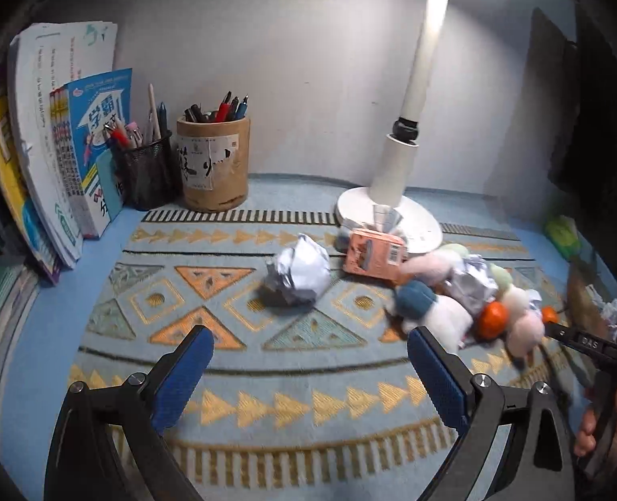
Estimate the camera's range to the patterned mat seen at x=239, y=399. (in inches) 5.8in.
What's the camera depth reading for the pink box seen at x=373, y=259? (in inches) 9.5in.
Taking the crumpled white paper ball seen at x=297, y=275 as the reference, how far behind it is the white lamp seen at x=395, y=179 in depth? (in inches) 5.1in.
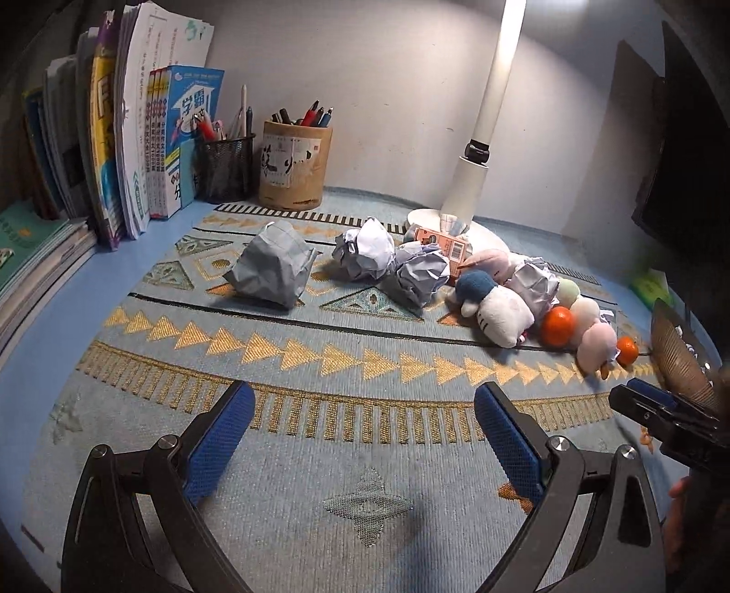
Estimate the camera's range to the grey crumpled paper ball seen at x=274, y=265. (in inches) 7.8in.
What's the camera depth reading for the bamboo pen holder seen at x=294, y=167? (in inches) 12.8in.
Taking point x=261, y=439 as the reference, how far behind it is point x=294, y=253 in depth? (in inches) 2.9in.
